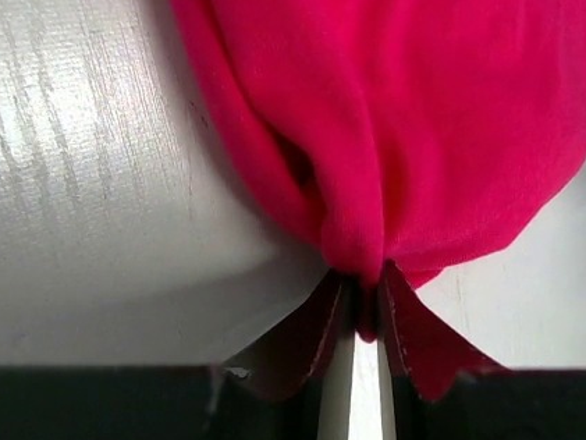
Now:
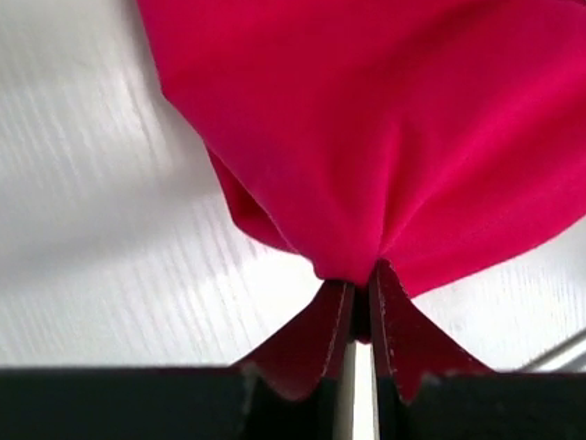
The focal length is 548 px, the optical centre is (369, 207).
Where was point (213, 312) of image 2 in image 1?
out of view
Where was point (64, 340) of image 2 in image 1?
out of view
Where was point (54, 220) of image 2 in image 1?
out of view
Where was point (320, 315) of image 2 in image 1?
on the gripper
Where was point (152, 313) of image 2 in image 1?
out of view
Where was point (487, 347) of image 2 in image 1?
out of view
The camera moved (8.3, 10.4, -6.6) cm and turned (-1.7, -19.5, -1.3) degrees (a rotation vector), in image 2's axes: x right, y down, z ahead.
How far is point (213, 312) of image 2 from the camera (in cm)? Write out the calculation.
Match in image 1: out of view, so can't triangulate
Depth by eye ≈ 22.3 cm
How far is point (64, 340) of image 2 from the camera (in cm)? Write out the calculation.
Match in image 1: out of view, so can't triangulate
Depth by eye ≈ 19.8 cm
